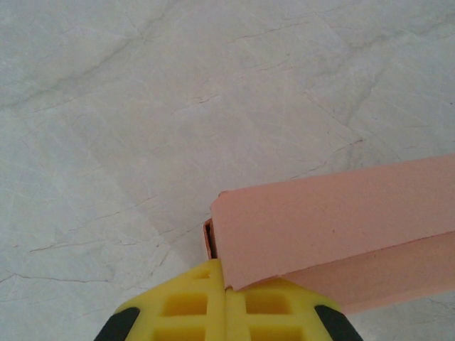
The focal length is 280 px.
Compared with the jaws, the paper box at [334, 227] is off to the right.
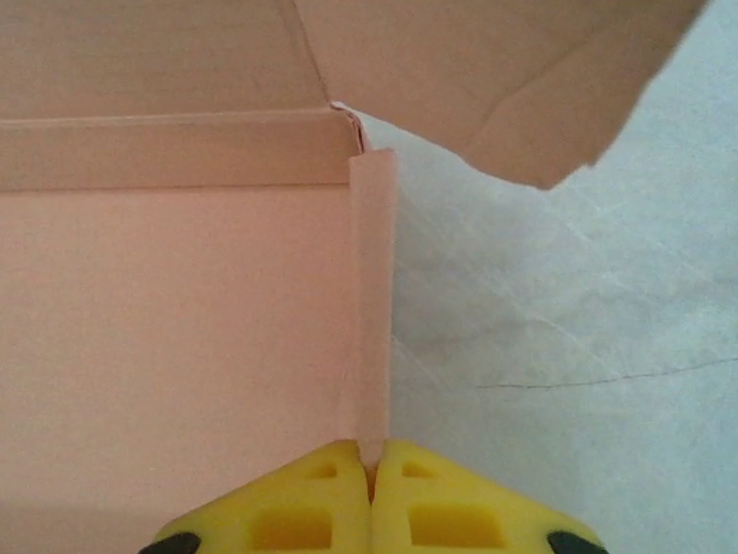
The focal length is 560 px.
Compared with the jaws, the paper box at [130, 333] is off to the left.
